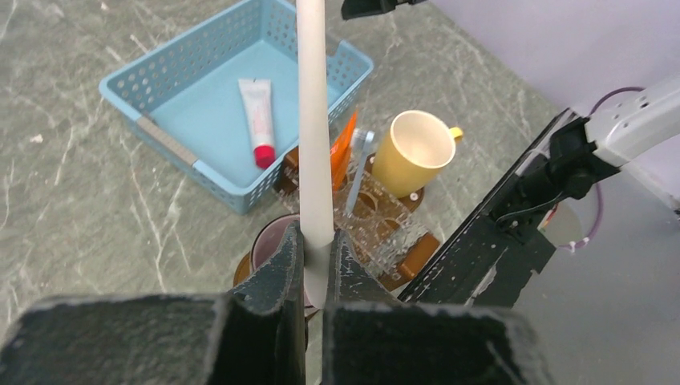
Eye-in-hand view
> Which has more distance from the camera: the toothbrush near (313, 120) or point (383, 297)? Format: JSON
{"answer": "toothbrush near (313, 120)"}
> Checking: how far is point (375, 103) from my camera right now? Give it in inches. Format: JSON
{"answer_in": 23.2}
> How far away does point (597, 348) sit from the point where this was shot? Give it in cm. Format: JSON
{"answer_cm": 48.0}
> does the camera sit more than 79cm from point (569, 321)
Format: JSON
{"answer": false}
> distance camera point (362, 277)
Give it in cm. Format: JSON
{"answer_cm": 9.0}
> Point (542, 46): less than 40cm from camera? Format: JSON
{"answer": false}
